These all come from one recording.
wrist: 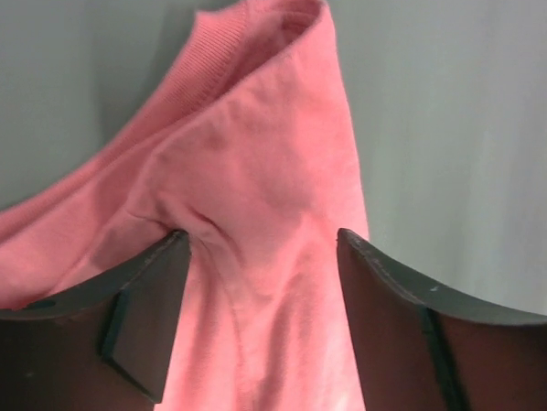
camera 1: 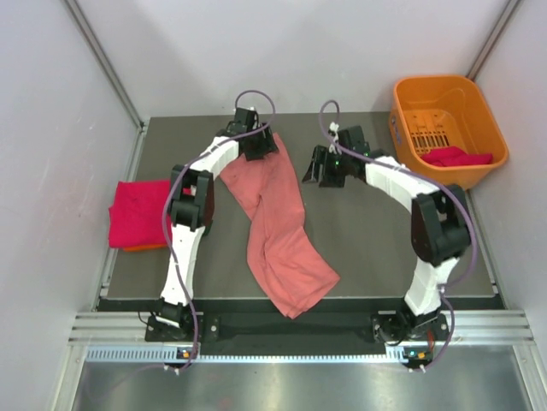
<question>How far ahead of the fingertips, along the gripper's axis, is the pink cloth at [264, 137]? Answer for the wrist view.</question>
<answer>It's 1 inch.</answer>
